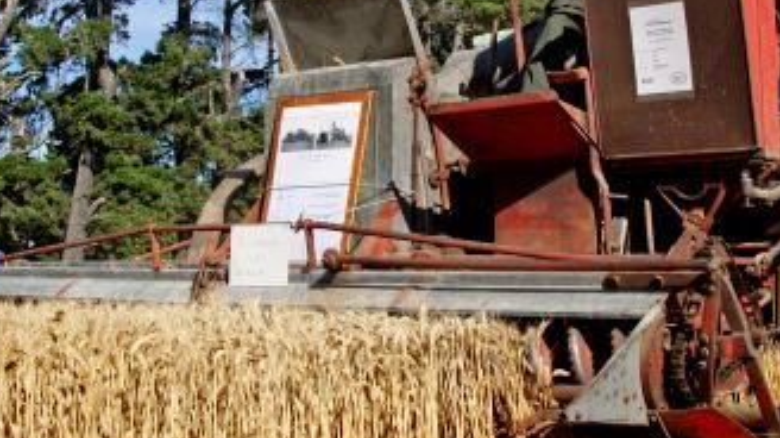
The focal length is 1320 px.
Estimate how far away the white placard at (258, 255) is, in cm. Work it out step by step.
Edge pixels: (229, 253), (294, 253)
True size: about 30.2 cm
Size in pixels = 294 - 229 = 65 px
Distance from the camera = focal length * true size / size in pixels = 1320 * 30.2 / 65 = 613.3 cm
